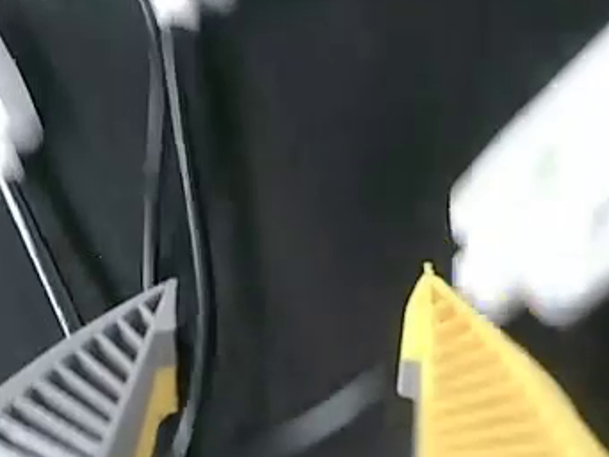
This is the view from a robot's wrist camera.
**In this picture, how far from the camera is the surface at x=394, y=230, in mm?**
174 millimetres

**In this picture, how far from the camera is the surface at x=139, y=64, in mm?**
200 millimetres

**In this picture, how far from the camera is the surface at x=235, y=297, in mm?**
185 millimetres

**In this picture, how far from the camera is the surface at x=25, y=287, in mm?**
206 millimetres

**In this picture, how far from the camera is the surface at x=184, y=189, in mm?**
188 millimetres

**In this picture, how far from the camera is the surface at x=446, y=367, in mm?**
108 millimetres

